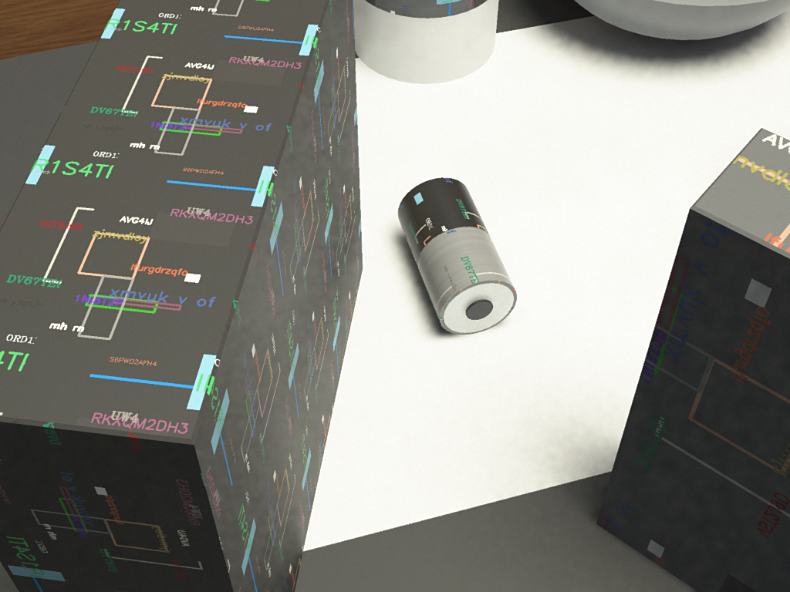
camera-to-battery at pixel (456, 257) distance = 427mm
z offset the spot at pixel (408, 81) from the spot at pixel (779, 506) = 236mm
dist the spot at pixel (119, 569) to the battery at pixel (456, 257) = 202mm
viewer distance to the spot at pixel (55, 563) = 271mm
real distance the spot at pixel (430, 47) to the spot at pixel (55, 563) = 338mm
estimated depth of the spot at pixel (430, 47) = 530mm
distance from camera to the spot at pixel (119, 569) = 269mm
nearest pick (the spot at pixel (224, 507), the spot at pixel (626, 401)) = the spot at pixel (224, 507)
